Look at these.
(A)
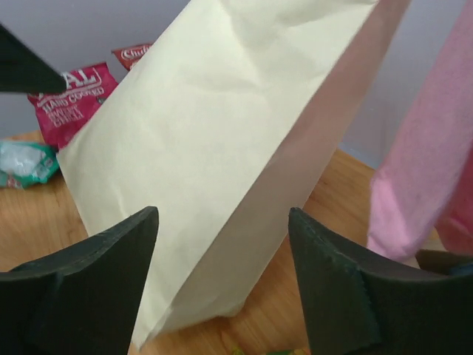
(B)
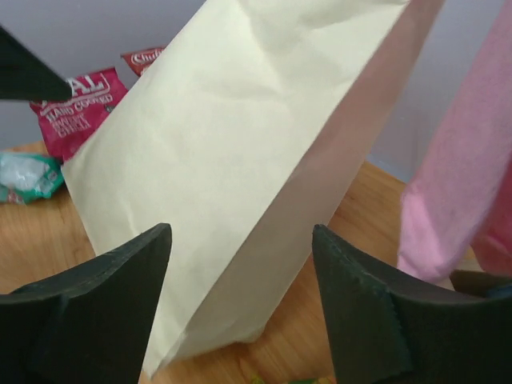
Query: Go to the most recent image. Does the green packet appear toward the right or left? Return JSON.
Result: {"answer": "left"}
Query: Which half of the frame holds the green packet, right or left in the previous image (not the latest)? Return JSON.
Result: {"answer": "left"}
